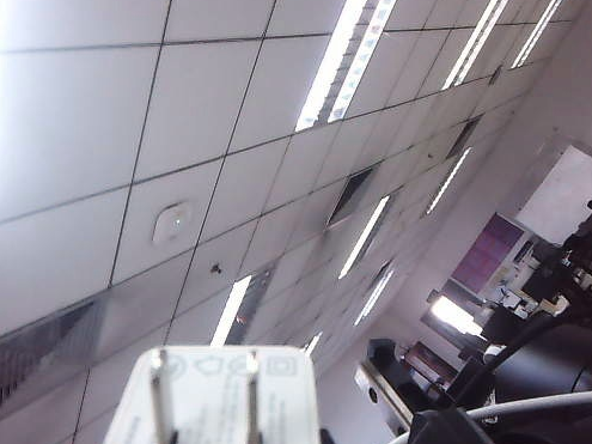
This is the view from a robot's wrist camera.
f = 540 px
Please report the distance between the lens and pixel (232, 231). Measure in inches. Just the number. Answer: 123.8
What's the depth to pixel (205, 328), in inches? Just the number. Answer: 146.1
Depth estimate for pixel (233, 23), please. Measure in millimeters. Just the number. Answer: 2095
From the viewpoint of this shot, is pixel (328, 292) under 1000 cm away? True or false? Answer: True.
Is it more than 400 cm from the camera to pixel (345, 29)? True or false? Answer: False.
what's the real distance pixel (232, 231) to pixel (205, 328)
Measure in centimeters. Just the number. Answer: 91.9
